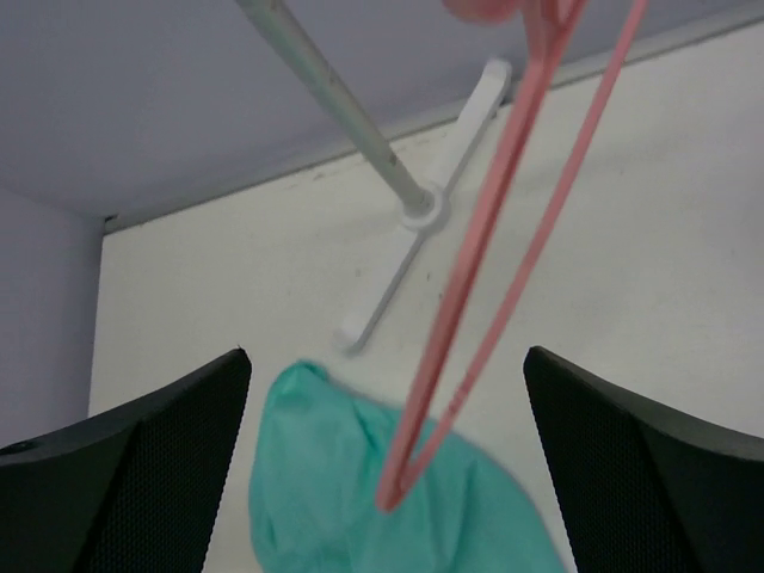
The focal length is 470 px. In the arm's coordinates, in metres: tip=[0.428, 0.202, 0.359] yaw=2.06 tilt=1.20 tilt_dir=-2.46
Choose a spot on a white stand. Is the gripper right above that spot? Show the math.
White stand: pixel (425, 203)
Spot straight below the gripper: (544, 402)
Offset right in the picture ≈ -0.103 m
Offset up in the picture ≈ 0.213 m
Picture right, in the arm's axes = (cos(yaw), sin(yaw)) = (cos(2.06), sin(2.06)) = (-0.470, 0.883)
Picture up, in the arm's axes = (-sin(yaw), cos(yaw)) = (-0.883, -0.470)
Move = offset right × picture right + offset up × picture up = -0.103 × (-0.470, 0.883) + 0.213 × (-0.883, -0.470) = (-0.140, -0.191) m
New position = tip + move = (0.428, 0.202) + (-0.140, -0.191) = (0.288, 0.011) m
Length of the move = √((-0.140)² + (-0.191)²) = 0.237 m
Lined up (within 0.02 m)? 0.237 ≥ 0.02, so no
